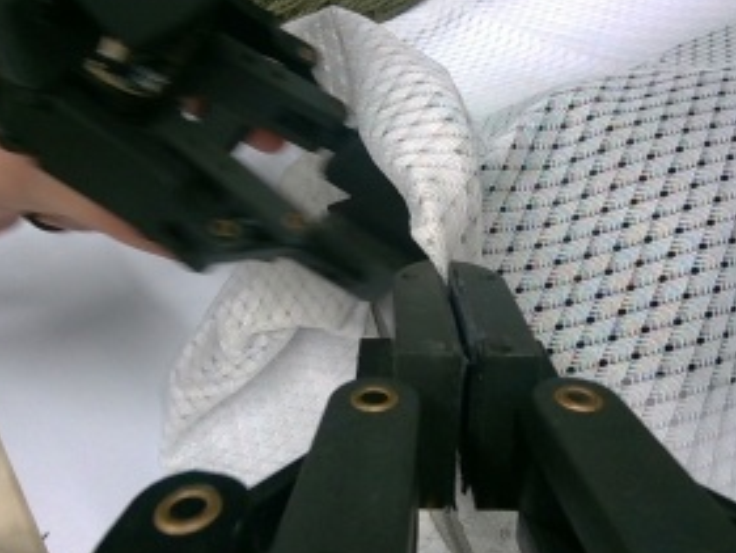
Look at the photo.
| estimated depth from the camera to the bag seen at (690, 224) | 17.0 cm. |
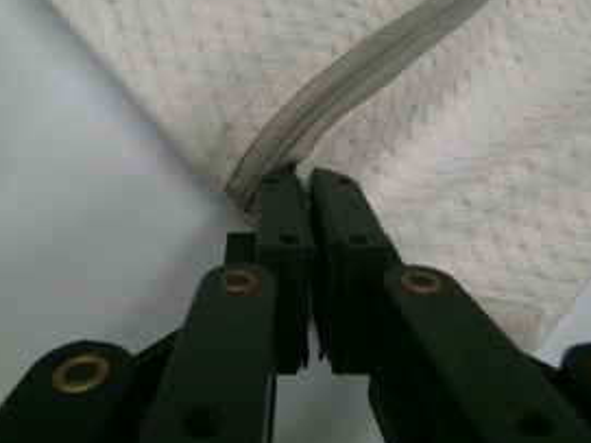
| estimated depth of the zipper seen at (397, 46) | 12.0 cm. |
